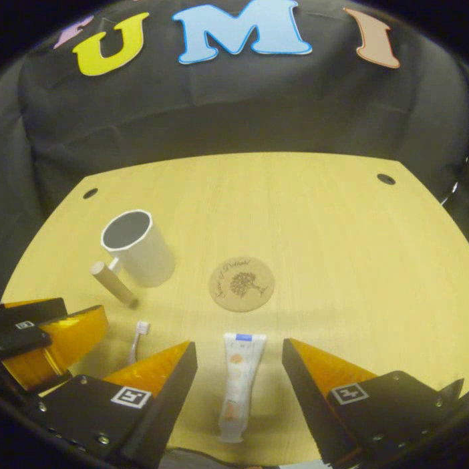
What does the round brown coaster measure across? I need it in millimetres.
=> 92
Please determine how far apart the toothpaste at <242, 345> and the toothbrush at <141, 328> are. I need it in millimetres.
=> 138
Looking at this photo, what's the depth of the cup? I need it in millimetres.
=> 258
